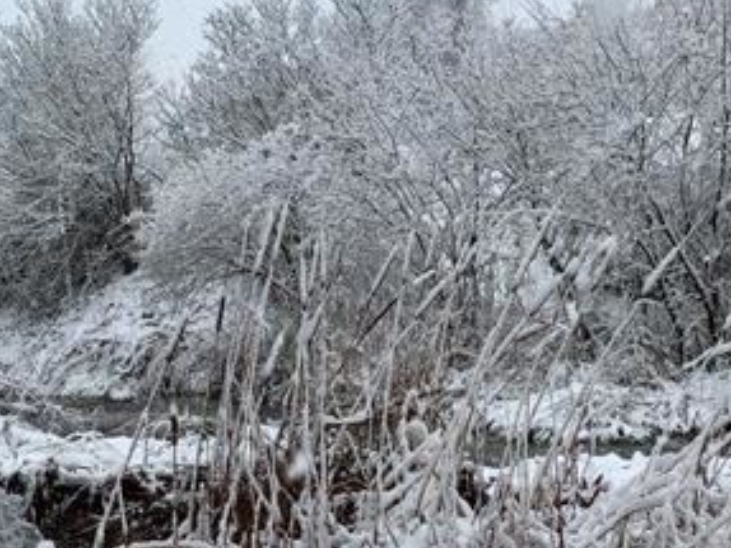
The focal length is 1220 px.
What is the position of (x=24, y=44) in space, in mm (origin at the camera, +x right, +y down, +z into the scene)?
(-6943, -4626, 25926)

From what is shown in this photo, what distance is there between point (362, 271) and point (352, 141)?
2.28 m

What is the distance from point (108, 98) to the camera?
24.4 m

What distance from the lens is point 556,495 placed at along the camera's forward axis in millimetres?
3342

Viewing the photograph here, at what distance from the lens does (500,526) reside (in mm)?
3069

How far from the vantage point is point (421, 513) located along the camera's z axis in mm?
3250

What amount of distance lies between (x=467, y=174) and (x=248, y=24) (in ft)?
29.7

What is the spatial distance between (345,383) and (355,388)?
96 mm

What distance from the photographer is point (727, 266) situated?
14157mm

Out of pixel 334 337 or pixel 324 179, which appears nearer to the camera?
pixel 334 337

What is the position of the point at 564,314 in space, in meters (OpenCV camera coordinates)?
(0.56, 0.12, 3.41)

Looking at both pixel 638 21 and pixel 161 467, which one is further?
pixel 638 21

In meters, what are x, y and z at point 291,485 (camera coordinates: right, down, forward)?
(-0.21, 0.59, 3.41)

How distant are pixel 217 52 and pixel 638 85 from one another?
38.3 ft

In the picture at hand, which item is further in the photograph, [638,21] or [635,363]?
[638,21]

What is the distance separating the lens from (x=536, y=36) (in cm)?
1752

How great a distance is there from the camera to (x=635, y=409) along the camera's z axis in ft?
36.5

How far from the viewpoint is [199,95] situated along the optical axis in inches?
954

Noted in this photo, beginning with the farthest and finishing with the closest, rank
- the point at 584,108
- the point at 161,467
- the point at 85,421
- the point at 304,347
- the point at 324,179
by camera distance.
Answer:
1. the point at 324,179
2. the point at 584,108
3. the point at 85,421
4. the point at 161,467
5. the point at 304,347

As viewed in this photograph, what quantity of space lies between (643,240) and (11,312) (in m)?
14.1

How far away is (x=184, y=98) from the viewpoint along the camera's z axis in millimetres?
24838

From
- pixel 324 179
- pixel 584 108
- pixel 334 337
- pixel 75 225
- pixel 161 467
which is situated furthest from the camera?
pixel 75 225

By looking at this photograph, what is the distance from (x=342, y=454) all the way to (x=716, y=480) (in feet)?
3.80
